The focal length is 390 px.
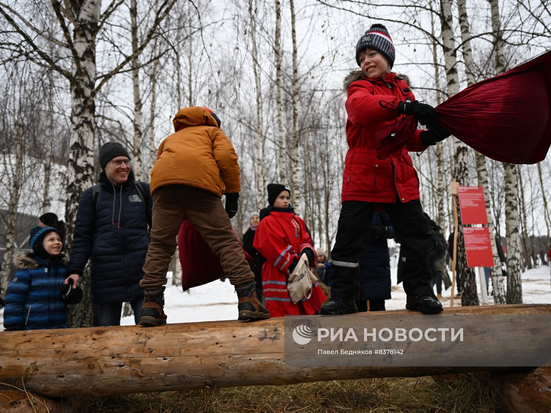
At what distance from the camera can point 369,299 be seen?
12.4ft

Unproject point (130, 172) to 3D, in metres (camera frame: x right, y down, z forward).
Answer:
(-1.38, -0.32, 3.72)

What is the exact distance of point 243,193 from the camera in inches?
1150

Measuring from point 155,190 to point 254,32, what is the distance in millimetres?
2038

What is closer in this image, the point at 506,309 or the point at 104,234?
the point at 506,309

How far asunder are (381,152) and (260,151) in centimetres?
1106

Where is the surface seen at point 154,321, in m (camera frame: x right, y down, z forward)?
(-0.84, 0.80, 2.71)

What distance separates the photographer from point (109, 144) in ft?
11.8

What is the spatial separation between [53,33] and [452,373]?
7.16 metres

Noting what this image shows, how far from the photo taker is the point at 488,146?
2577 millimetres

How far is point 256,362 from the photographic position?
8.05ft

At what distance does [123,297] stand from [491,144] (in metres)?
3.14

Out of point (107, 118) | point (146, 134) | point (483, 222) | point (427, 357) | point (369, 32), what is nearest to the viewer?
point (427, 357)

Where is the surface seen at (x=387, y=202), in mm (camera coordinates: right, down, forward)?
(820, -26, 2798)

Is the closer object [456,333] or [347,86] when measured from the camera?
[456,333]

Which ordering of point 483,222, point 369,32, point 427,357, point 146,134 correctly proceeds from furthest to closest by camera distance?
point 146,134
point 483,222
point 369,32
point 427,357

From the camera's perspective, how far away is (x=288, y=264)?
3801 mm

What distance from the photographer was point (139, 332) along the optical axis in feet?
8.59

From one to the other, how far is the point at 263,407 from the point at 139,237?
181 centimetres

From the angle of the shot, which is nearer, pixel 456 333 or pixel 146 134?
pixel 456 333

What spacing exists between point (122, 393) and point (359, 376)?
61.4 inches

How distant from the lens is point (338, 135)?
77.5 feet

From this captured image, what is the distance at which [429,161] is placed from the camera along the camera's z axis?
23.0 meters
